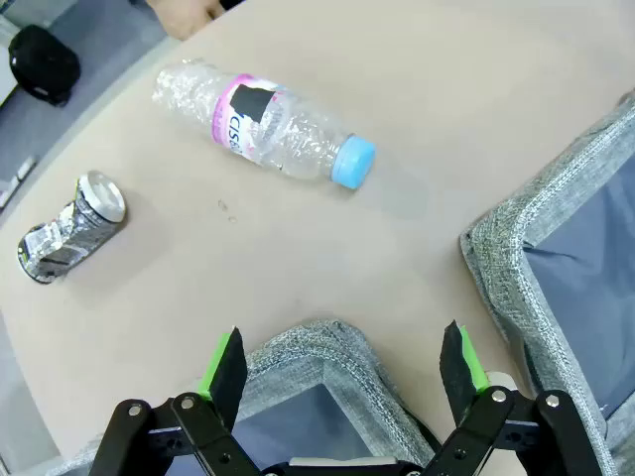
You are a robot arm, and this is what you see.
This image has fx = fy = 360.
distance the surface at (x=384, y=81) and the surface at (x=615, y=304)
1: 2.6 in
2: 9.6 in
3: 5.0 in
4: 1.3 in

2: 9.6 in

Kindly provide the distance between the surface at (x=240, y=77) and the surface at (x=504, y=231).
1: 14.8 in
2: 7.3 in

2: 7.3 in

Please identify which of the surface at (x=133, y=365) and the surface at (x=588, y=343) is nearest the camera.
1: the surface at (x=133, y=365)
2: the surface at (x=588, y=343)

2: the surface at (x=588, y=343)

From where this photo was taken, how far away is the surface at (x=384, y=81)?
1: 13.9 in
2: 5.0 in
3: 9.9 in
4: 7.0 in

3: 9.9 in

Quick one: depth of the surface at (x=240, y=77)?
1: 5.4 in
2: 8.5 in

2: 8.5 in

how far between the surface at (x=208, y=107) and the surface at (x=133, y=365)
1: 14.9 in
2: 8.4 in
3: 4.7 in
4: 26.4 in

2: 8.4 in

